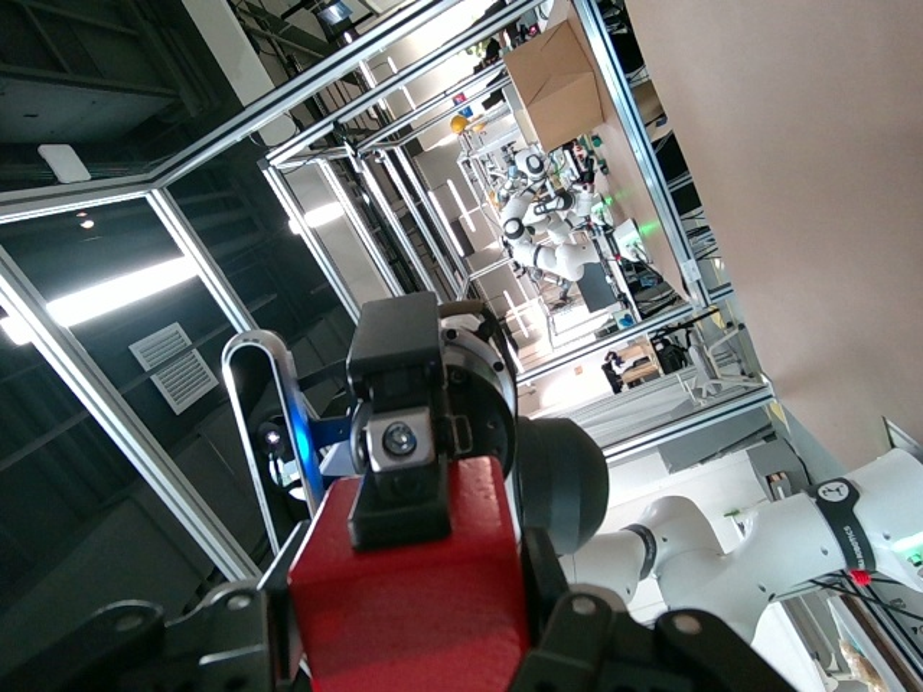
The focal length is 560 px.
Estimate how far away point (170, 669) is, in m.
0.10
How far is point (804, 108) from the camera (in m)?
0.65
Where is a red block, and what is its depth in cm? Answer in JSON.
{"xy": [427, 616], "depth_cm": 11.7}
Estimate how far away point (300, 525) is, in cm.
15.4
